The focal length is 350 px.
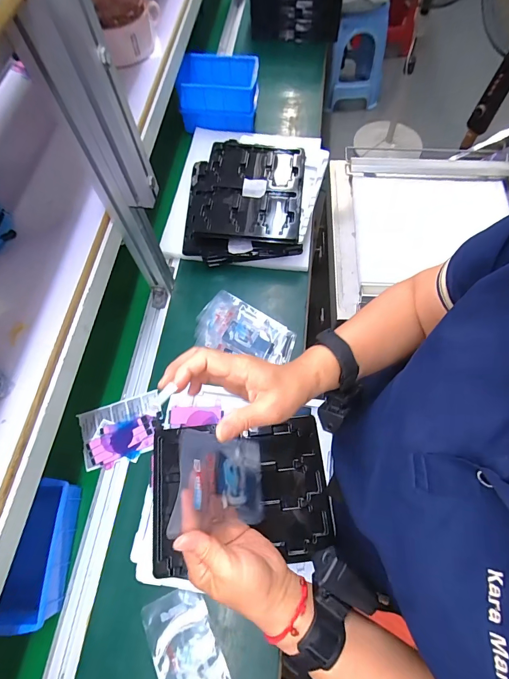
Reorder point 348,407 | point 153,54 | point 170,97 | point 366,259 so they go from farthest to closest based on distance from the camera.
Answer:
point 366,259
point 170,97
point 153,54
point 348,407

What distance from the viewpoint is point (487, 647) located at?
18.5 centimetres

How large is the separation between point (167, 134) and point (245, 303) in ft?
1.823

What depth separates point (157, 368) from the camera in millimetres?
789

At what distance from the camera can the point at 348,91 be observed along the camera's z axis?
2020mm

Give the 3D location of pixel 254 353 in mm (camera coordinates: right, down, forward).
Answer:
(3, 32, 664)

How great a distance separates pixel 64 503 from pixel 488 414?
59.3 cm

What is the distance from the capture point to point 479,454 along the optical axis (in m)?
0.219

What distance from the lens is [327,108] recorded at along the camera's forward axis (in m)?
2.115

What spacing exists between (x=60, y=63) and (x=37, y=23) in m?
0.032

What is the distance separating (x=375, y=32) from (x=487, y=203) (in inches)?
64.83

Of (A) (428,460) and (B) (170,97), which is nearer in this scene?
(A) (428,460)

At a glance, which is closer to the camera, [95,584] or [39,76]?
[39,76]

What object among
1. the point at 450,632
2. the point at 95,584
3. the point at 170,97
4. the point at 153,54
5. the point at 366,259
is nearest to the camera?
the point at 450,632

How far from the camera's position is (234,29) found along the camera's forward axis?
4.416ft

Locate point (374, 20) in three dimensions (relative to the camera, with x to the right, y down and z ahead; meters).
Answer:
(0.601, -1.568, 1.812)

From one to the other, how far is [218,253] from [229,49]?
1069 mm

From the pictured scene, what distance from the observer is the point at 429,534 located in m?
0.235

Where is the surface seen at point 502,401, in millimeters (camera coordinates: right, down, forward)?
(161, 42, 216)

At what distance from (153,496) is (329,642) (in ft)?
1.147

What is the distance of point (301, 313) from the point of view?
0.726m

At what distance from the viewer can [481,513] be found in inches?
8.24

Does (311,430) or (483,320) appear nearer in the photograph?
(483,320)
